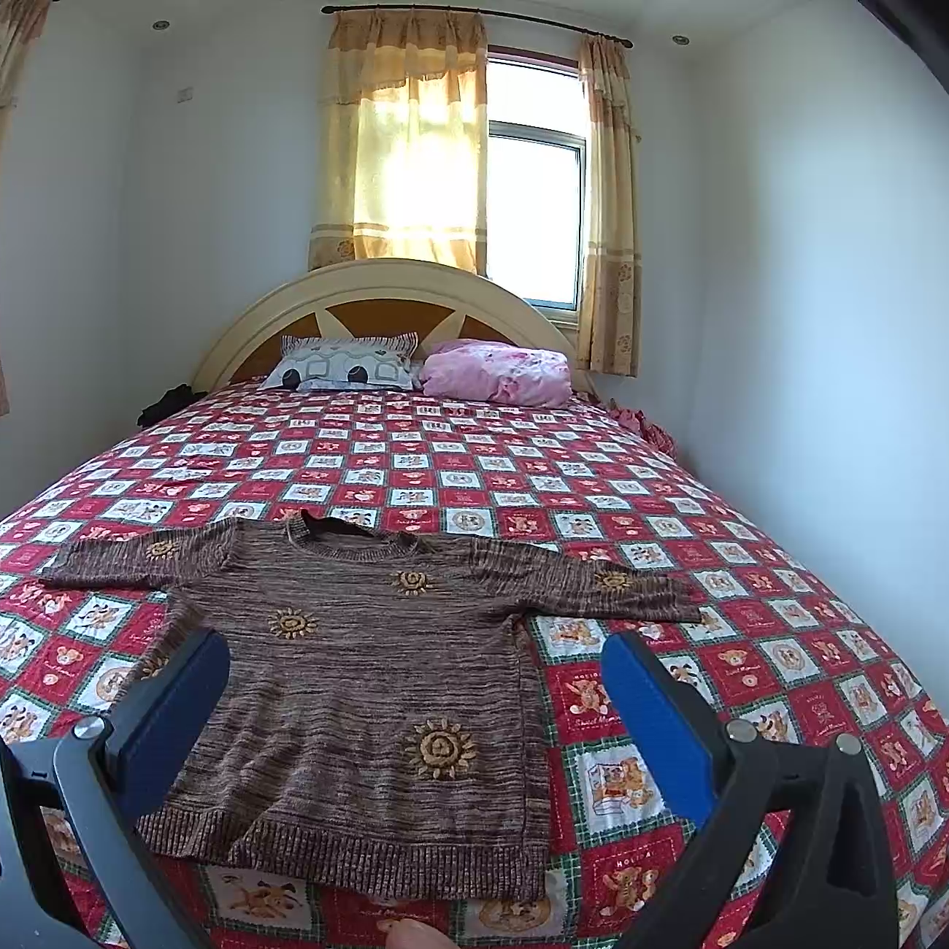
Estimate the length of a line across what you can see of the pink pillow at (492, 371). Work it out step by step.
True span ~ 54.7 cm
Edges: (424, 364), (570, 380)
Span in the image = sqrt((570 - 424)**2 + (380 - 364)**2) = 147 px
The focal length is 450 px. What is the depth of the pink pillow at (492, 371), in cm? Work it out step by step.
Depth = focal length * true span / span in the image = 450 * 54.7 / 147 = 167.4 cm
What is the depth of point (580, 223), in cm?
171.9
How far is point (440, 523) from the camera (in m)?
0.711
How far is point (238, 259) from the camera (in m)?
1.781
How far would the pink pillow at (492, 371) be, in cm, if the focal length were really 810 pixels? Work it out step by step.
Depth = focal length * true span / span in the image = 810 * 54.7 / 147 = 301.4 cm
